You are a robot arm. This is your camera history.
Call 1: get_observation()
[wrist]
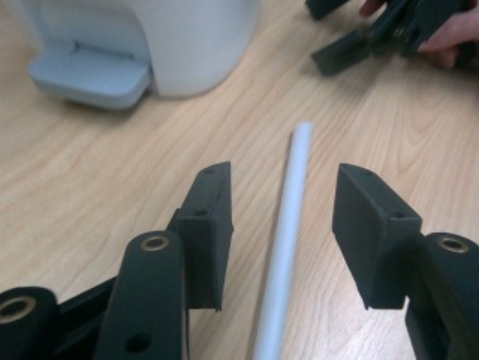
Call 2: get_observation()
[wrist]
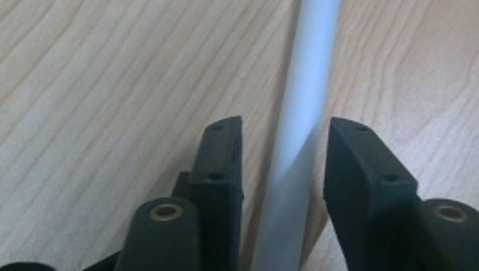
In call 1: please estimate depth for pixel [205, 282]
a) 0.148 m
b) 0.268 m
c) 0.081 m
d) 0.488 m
c) 0.081 m

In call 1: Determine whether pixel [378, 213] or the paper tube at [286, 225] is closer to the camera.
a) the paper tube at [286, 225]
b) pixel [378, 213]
b) pixel [378, 213]

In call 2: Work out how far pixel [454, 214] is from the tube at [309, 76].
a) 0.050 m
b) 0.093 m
a) 0.050 m

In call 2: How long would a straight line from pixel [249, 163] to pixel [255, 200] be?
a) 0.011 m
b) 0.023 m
a) 0.011 m

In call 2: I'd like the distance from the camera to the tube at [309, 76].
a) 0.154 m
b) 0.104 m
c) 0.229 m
b) 0.104 m

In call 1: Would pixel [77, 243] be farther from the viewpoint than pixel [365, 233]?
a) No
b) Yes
b) Yes

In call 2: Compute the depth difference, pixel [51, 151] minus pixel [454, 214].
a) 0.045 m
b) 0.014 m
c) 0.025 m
a) 0.045 m

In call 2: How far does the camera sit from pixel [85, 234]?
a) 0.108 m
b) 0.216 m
a) 0.108 m

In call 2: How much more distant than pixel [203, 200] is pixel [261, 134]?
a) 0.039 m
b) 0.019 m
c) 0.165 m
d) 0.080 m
a) 0.039 m

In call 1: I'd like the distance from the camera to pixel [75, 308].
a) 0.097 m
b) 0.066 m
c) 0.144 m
b) 0.066 m

